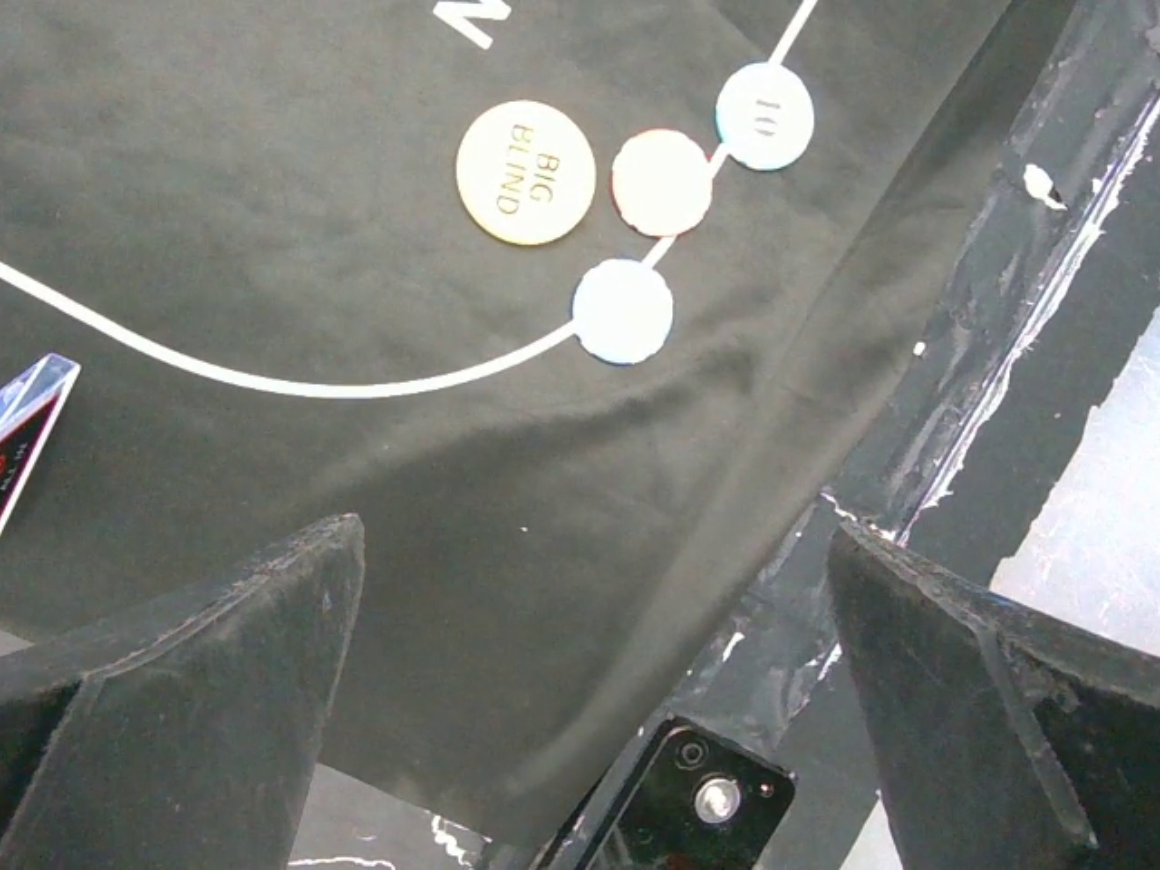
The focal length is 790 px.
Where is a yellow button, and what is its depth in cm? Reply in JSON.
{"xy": [524, 153], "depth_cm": 28.4}
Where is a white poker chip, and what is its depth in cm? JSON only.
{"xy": [664, 176], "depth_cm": 29.8}
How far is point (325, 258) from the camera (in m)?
0.276
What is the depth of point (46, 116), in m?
0.252
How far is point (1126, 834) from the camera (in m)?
0.065
